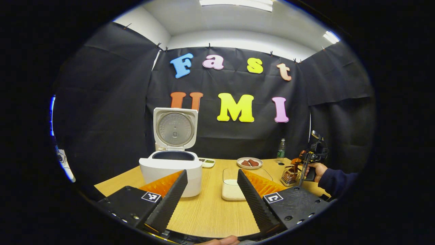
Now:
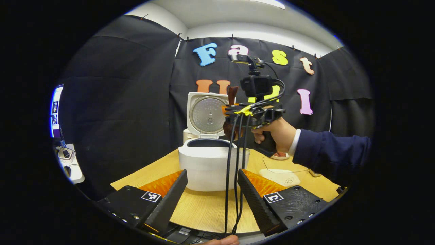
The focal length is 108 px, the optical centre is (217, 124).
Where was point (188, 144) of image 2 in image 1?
[153, 156]
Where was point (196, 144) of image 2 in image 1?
[160, 156]
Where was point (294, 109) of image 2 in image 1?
[268, 117]
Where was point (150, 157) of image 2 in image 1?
[130, 166]
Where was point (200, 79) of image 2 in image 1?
[174, 91]
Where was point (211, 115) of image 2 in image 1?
[176, 129]
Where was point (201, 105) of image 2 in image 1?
[166, 120]
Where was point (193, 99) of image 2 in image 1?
[159, 114]
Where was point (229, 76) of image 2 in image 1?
[202, 87]
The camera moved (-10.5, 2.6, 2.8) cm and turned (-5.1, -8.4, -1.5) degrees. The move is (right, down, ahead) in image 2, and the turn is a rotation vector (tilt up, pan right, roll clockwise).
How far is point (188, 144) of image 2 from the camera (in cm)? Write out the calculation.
Same point in image 1: (153, 156)
Lens distortion: too large to triangulate
Depth by eye: about 41.5 cm
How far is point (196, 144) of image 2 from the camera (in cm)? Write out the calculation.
Same point in image 1: (160, 156)
Lens distortion: too large to triangulate
Depth by eye: about 47.6 cm
